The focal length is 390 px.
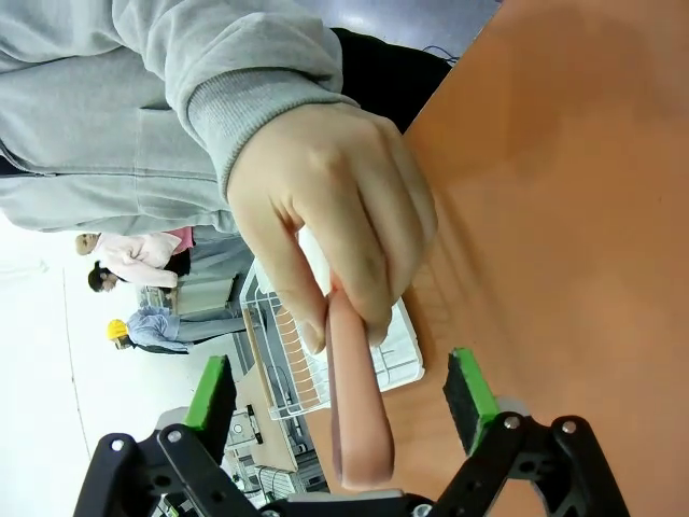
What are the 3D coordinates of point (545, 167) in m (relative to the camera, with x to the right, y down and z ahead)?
(0.200, -0.098, 0.347)

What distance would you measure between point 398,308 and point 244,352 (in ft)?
16.880

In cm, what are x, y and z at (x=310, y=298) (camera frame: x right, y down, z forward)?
(-2.0, 1.9, 22.4)

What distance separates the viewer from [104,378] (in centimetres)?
454.7

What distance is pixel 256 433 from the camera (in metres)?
2.240

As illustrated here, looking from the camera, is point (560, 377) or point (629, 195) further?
point (560, 377)

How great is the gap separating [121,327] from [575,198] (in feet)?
14.791

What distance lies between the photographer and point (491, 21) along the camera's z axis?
360 millimetres

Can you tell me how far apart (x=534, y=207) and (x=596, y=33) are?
0.631 feet

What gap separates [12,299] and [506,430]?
6383 millimetres

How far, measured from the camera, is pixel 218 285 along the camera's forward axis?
505.9 cm

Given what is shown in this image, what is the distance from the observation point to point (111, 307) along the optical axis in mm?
4962

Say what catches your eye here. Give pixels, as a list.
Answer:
- pink handle [357,408]

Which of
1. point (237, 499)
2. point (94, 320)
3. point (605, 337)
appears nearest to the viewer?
point (237, 499)

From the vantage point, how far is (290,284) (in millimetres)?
223

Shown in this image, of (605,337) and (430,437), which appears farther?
(430,437)

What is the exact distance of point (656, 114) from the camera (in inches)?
9.20

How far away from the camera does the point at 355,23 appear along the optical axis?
5.142ft
